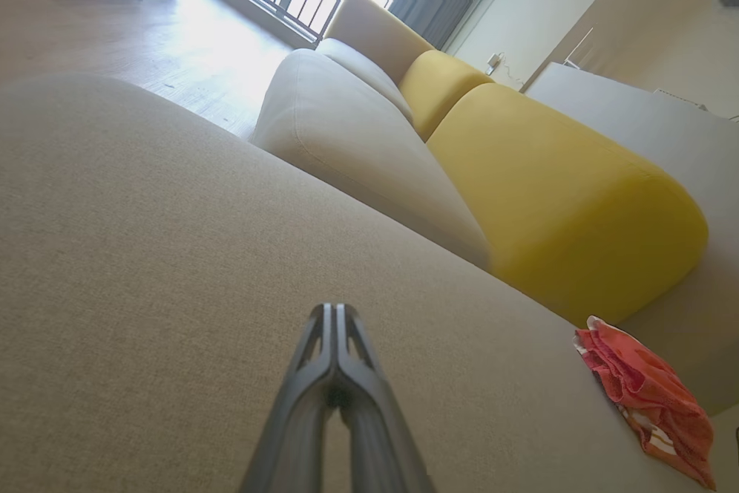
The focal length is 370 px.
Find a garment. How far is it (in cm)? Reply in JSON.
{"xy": [651, 393], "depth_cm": 43.1}
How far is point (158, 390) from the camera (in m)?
0.18
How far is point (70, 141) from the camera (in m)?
0.28
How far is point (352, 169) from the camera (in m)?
0.71
